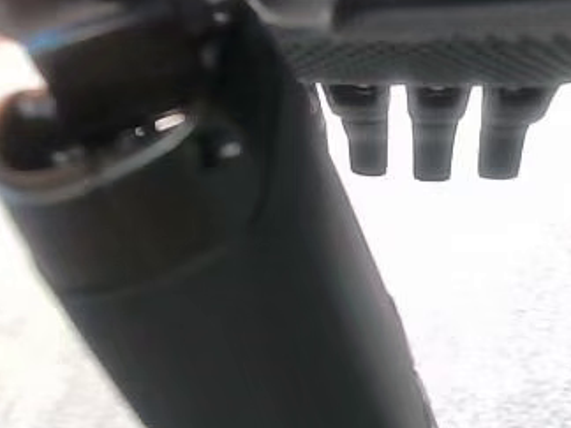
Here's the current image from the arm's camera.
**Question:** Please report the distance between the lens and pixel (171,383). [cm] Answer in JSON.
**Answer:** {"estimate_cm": 7.0}

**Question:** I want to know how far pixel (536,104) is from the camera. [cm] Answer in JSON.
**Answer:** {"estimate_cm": 10.8}

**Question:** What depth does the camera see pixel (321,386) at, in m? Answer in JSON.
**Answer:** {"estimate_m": 0.071}

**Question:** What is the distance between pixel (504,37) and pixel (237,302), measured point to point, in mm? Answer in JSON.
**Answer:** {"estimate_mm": 44}

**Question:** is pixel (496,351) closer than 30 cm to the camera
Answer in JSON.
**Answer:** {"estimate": false}

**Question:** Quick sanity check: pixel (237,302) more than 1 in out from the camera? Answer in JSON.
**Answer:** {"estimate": true}

